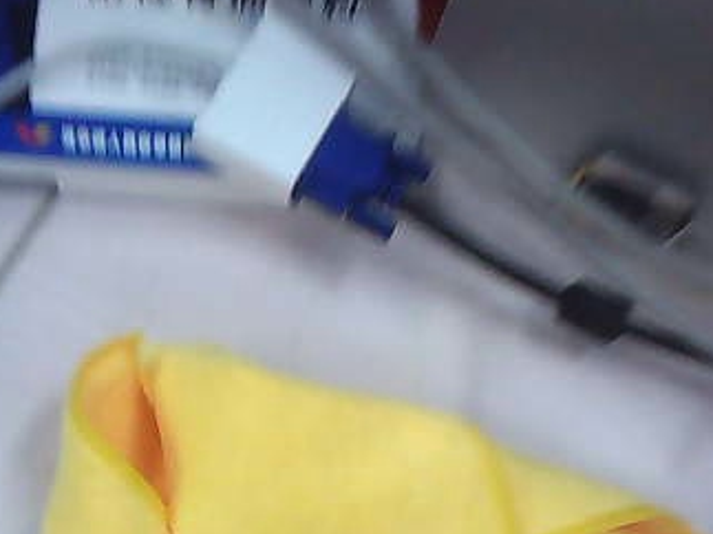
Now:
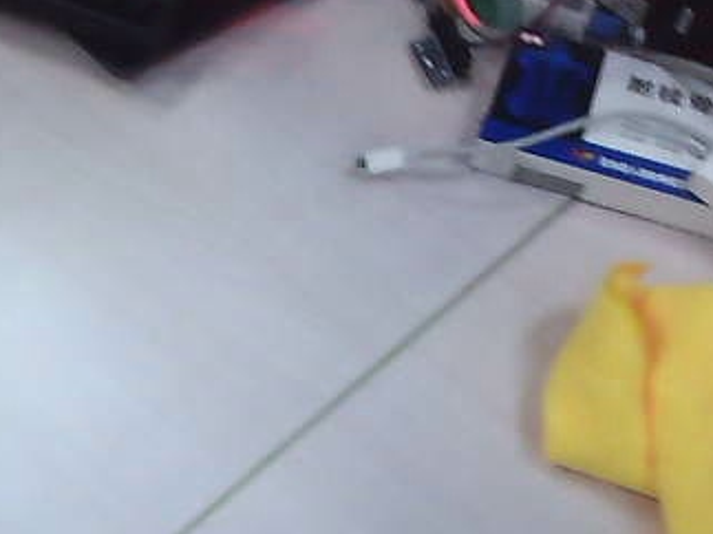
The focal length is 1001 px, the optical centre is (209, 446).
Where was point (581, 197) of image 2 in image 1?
[62, 189]
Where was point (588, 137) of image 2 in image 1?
[38, 99]
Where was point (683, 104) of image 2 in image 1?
[173, 3]
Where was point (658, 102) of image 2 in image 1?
[136, 9]
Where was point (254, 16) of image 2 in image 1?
out of view
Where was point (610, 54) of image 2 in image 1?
out of view
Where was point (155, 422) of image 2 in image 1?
out of view
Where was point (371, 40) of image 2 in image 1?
out of view
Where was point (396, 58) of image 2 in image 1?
out of view
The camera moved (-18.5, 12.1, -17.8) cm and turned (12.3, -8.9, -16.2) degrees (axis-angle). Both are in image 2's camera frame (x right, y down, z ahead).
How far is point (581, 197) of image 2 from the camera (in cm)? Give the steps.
In image 1: (62, 189)
Lens distortion: small
Corrected for the turn = (62, 189) rotated by (-12.3, 8.9, 16.2) degrees = (264, 400)
Shift in x = 264 − 581 = -317 px
Pixels from centre = 264 − 209 = 55 px
Depth = (focal length × move right − pixels from centre × move ahead) ÷ shift = (1001 × (-18.5) − 55 × (-17.8)) ÷ (-317) = (-18518.5 − (-979)) ÷ (-317) = -17539.5 ÷ (-317) = 55.3 cm
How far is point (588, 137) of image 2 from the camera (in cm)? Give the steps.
In image 1: (38, 99)
Lens distortion: small
Corrected for the turn = (38, 99) rotated by (-12.3, 8.9, 16.2) degrees = (266, 316)
Shift in x = 266 − 588 = -322 px
Pixels from centre = 266 − 209 = 57 px
Depth = (focal length × move right − pixels from centre × move ahead) ÷ shift = (1001 × (-18.5) − 57 × (-17.8)) ÷ (-322) = (-18518.5 − (-1014.6)) ÷ (-322) = -17503.9 ÷ (-322) = 54.4 cm
